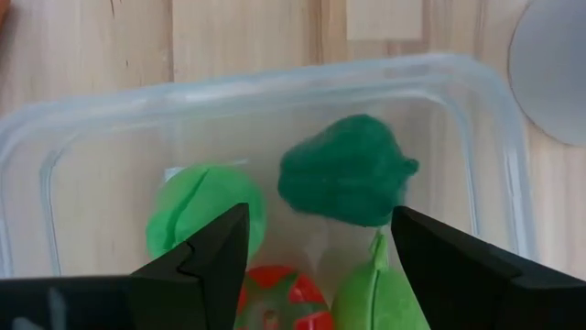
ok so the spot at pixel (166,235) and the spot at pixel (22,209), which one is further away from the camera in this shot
the spot at pixel (22,209)

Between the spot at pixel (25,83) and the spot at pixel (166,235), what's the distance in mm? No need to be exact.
122 mm

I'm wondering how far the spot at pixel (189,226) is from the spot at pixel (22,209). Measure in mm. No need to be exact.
110 mm

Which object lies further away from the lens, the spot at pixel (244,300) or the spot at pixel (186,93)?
the spot at pixel (186,93)

